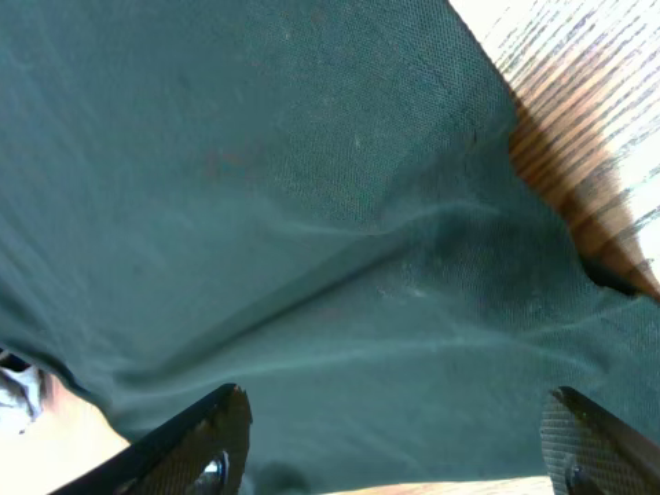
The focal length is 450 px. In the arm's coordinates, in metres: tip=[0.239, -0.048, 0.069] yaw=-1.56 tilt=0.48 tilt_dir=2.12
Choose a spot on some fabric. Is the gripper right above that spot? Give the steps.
Fabric: pixel (256, 220)
Going straight down, the gripper lands at: (491, 218)
Gap right in the picture ≈ -0.108 m
Gap up in the picture ≈ -0.034 m
Picture right, in the arm's axes = (cos(yaw), sin(yaw)) = (cos(-1.56), sin(-1.56)) = (0.011, -1.000)
Picture up, in the arm's axes = (-sin(yaw), cos(yaw)) = (1.000, 0.011)
Move = gap right · picture right + gap up · picture up = -0.108 · (0.011, -1.000) + (-0.034) · (1.000, 0.011) = (-0.035, 0.108) m
New position = tip + move = (0.239, -0.048) + (-0.035, 0.108) = (0.204, 0.060) m
Length of the move = √((-0.035)² + 0.108²) = 0.114 m
Lined up (within 0.02 m)? 0.114 ≥ 0.02, so no
